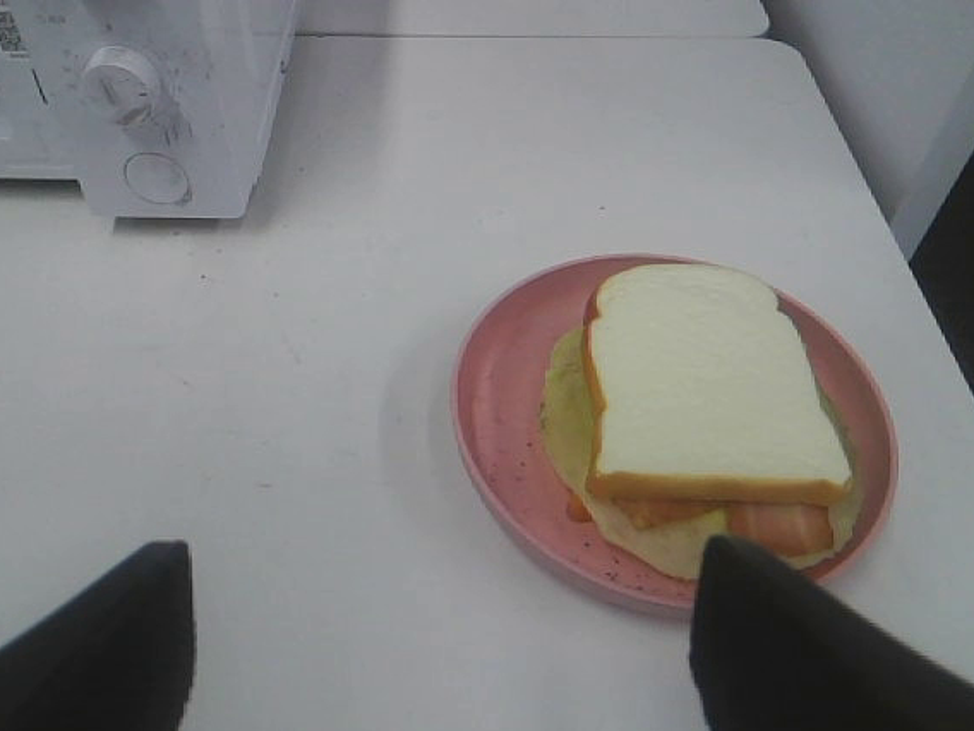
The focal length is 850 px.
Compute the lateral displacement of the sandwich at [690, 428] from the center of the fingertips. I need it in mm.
It's 113mm right.
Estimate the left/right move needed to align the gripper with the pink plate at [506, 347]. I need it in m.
Something like 0.040m right.
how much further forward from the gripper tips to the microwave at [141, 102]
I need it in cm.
Something like 36.3cm.
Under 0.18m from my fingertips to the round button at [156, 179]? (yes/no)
No
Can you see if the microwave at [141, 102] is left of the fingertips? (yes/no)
Yes
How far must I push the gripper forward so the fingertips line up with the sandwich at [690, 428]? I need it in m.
0.239m forward.
